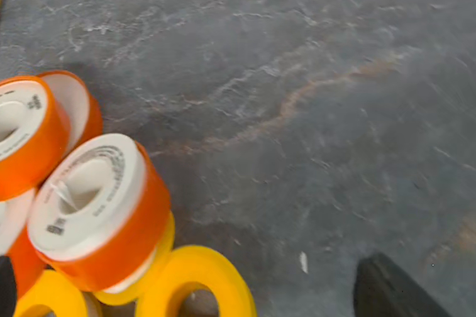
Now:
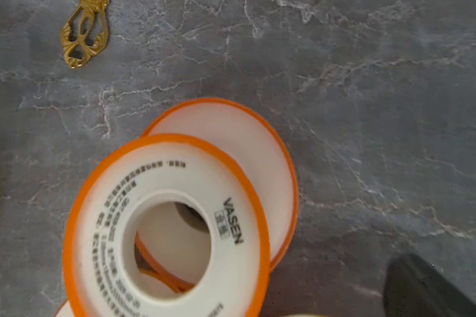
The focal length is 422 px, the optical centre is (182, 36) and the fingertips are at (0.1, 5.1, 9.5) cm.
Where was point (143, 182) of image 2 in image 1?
out of view
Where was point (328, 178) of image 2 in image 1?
[124, 104]
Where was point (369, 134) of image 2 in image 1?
[143, 73]
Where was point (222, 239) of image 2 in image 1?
[30, 110]
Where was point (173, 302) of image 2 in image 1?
[1, 143]
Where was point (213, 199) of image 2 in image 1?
[27, 98]
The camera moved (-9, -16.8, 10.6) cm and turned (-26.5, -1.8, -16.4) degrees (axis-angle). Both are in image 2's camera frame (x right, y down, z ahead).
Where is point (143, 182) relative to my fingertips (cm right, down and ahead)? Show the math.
Match in image 1: out of view, so can't triangulate
Estimated depth ≈ 15.4 cm
Right of the camera ≈ -1.5 cm
Down from the camera ≈ 5.0 cm
Offset = (right, down, depth) - fingertips = (-1.5, 5.0, 15.4) - (0.1, 5.1, 9.5) = (-1.6, -0.1, 5.9) cm
Is that point where the fingertips would close? no
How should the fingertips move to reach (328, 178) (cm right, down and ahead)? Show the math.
Match in image 1: (124, 104)
Lens distortion: small
With the camera's turn undone = (124, 104) rotated by (26.5, 1.8, 16.4) degrees = (147, -111)
Parallax in y = -111 - 178 = -289 px
Pixels from centre = -111 - 36 = -147 px
Depth = (focal length · move down - pixels from centre · move ahead) / parallax = (422 · (-16.8) - (-147) · 10.6) / (-289) = (-7089.6 - (-1558.2)) / (-289) = -5531.4 / (-289) = 19.1 cm
Right of the camera ≈ 6.6 cm
Down from the camera ≈ 6.0 cm
Offset = (right, down, depth) - fingertips = (6.6, 6.0, 19.1) - (0.1, 5.1, 9.5) = (6.5, 0.9, 9.6) cm
Is that point where the fingertips would close? no
